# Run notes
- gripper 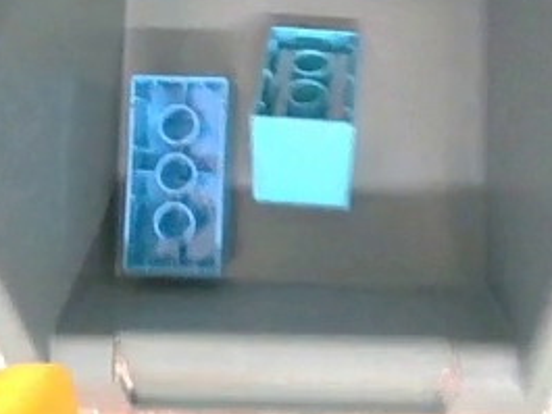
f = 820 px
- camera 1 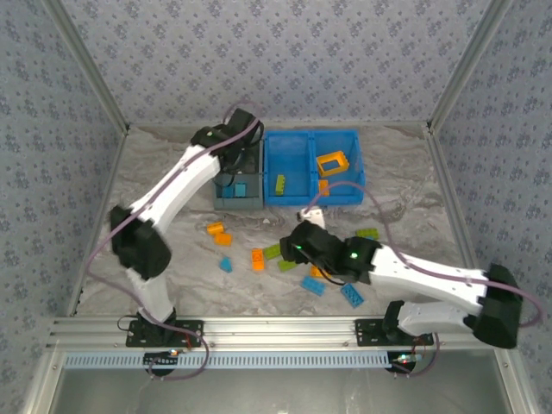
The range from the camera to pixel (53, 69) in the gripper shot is 22.4 centimetres.
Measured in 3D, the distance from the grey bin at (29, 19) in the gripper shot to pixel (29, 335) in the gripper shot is 8.1 centimetres.
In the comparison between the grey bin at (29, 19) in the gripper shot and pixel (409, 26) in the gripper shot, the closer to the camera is the grey bin at (29, 19) in the gripper shot.
